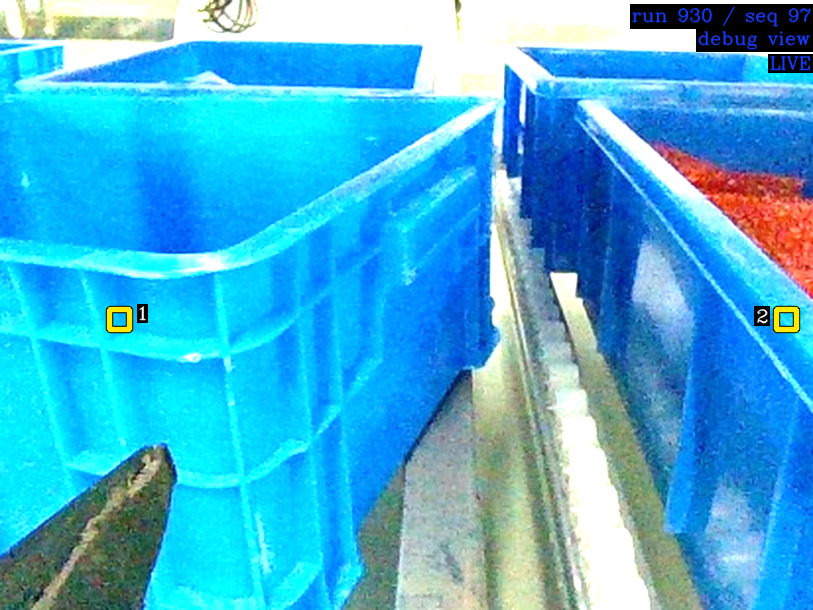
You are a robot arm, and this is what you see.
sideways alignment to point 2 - right: 10.3 centimeters
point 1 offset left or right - left: 9.7 centimeters
